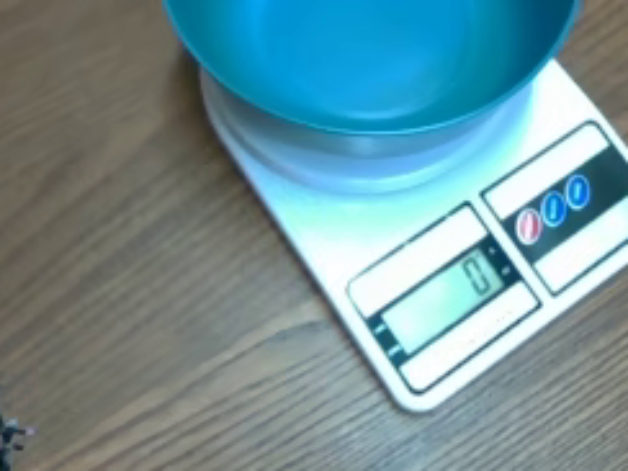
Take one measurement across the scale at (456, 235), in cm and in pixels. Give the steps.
True size ≈ 15.0 cm
Edges: (299, 254), (564, 71)
Apparent size = √((564 − 299)² + (254 − 71)²) = 322 px
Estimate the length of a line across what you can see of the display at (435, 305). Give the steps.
True size ≈ 5.1 cm
Edges: (395, 333), (493, 266)
Apparent size = √((493 − 395)² + (333 − 266)²) = 119 px
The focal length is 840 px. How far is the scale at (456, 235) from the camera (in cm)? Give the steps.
Depth = focal length × true size / apparent size = 840 × 15.0 / 322 = 39.1 cm
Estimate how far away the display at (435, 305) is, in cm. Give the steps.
Depth = focal length × true size / apparent size = 840 × 5.1 / 119 = 36.0 cm
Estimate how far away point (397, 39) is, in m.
0.38
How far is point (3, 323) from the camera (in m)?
0.35
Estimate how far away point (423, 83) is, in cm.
37.4
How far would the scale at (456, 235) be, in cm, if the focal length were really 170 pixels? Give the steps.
Depth = focal length × true size / apparent size = 170 × 15.0 / 322 = 7.9 cm
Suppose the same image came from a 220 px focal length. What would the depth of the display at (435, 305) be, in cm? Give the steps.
Depth = focal length × true size / apparent size = 220 × 5.1 / 119 = 9.4 cm
